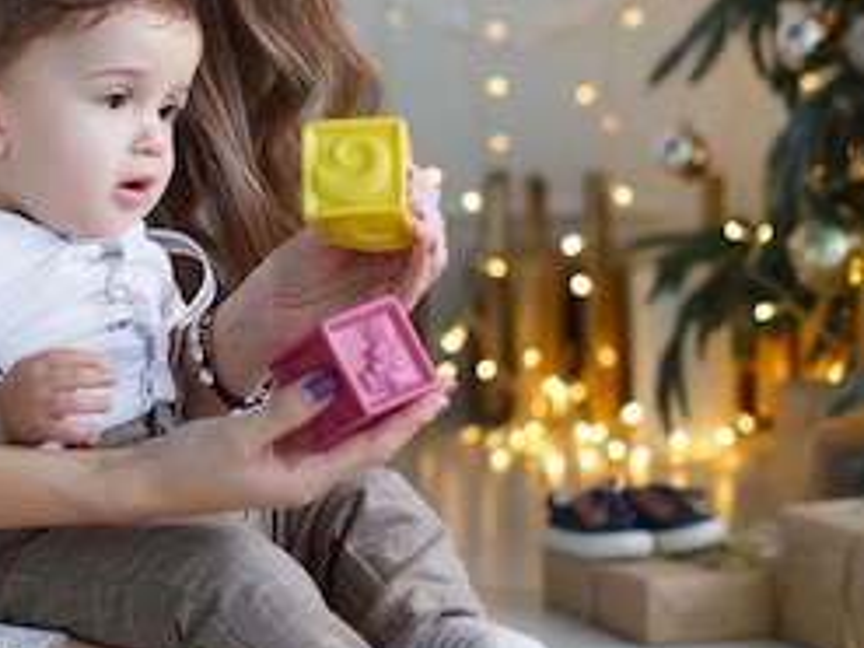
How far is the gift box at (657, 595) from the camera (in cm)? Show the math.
Edge pixels: (542, 593), (774, 602)
True size: about 23.8 cm
Size in the image = sqrt((774 - 542)^2 + (602 - 593)^2) = 232 px
Focal length: about 3100 px
Depth = focal length * true size / size in the image = 3100 * 23.8 / 232 = 318.0 cm
